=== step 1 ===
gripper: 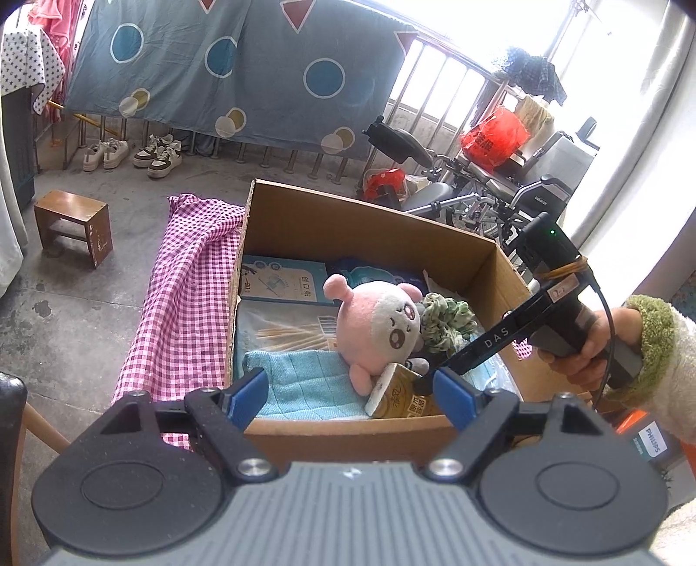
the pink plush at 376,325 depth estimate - 12.2 inches
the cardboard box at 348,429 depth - 7.1 inches
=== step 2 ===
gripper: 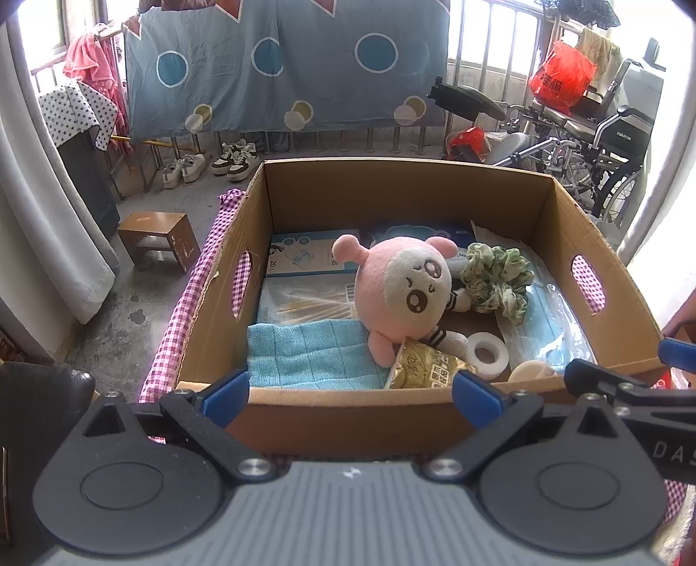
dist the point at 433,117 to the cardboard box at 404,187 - 59.5 inches
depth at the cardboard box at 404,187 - 14.8 inches
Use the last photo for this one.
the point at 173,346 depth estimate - 11.7 inches
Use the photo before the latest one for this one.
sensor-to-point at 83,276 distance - 31.9 inches
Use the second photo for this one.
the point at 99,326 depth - 36.6 inches
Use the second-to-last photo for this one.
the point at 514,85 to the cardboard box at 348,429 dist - 81.0 inches
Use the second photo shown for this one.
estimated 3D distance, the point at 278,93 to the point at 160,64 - 28.8 inches
